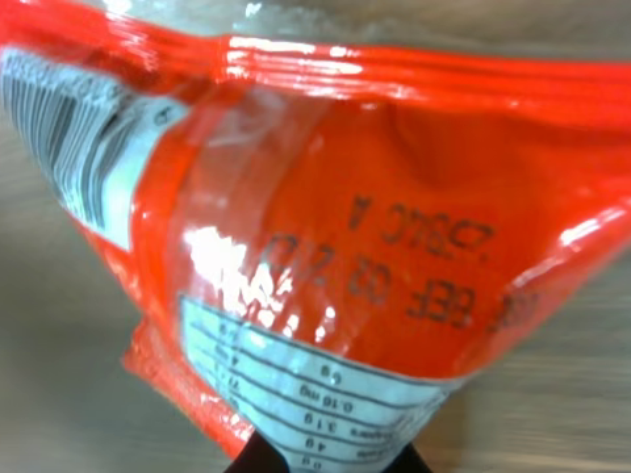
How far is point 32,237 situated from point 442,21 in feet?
0.559

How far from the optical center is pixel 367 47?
101 mm

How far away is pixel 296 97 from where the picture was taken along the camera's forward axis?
0.109m

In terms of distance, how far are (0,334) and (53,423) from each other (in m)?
0.051

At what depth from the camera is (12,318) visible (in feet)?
0.651

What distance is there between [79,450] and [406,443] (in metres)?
0.211

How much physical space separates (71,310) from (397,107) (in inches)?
6.16

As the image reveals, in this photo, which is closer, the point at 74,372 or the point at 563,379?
the point at 563,379

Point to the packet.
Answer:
(349, 209)

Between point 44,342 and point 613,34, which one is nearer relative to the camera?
point 613,34

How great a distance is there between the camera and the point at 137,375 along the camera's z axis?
0.176 metres

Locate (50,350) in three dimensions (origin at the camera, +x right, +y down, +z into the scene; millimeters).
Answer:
(-119, 51, 195)

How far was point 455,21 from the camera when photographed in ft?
0.306

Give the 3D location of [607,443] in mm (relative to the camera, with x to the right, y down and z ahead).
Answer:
(78, 55, 109)

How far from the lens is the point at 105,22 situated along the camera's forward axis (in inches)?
4.95

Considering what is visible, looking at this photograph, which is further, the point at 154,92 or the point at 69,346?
the point at 69,346

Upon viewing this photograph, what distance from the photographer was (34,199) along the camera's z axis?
0.545 ft

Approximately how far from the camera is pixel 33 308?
0.622ft
